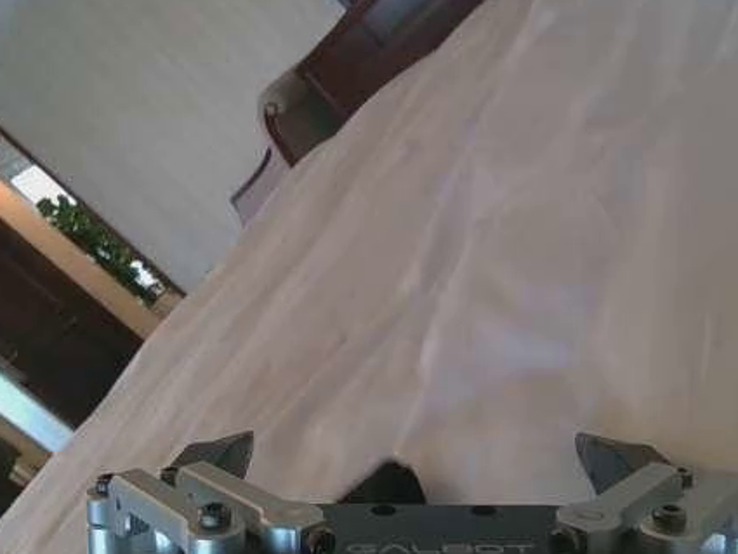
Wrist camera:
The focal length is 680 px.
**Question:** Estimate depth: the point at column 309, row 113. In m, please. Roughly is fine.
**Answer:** 3.32 meters

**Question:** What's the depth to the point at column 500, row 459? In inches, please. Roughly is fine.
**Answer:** 9 inches

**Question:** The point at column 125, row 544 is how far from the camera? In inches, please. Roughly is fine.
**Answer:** 6 inches

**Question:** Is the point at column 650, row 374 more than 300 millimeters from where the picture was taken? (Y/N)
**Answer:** N

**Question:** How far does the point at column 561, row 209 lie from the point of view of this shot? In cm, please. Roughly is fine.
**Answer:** 32 centimeters

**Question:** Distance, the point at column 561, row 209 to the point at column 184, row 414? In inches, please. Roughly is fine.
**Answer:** 17 inches

